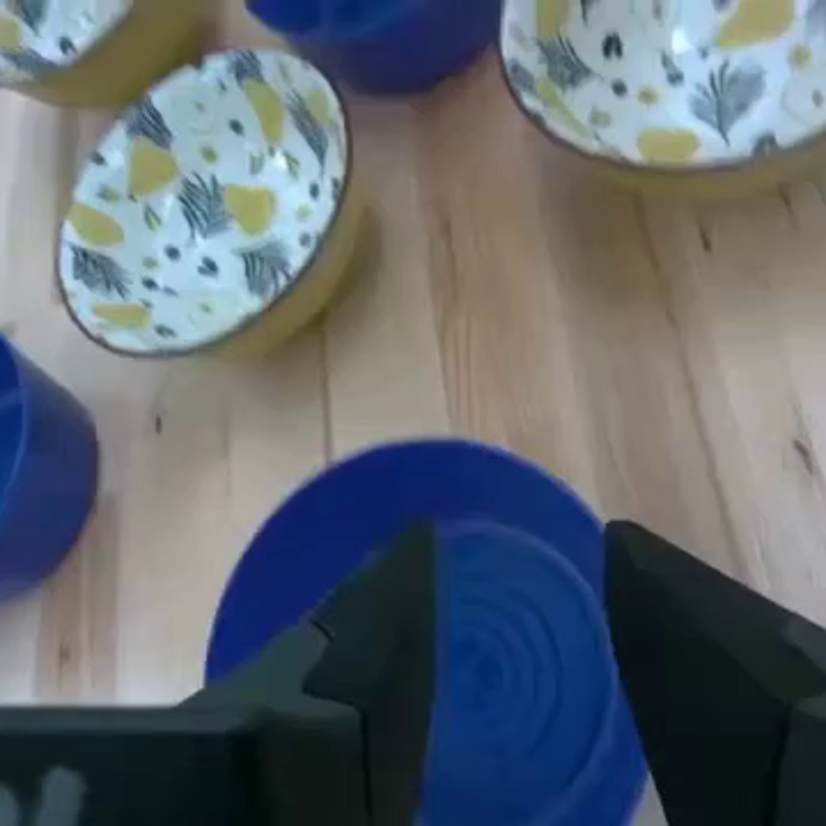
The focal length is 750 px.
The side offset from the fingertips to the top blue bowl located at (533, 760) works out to 0.013 m to the right.
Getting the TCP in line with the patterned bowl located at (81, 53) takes 0.162 m to the left and 0.088 m up.
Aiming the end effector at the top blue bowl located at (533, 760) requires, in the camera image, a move down.
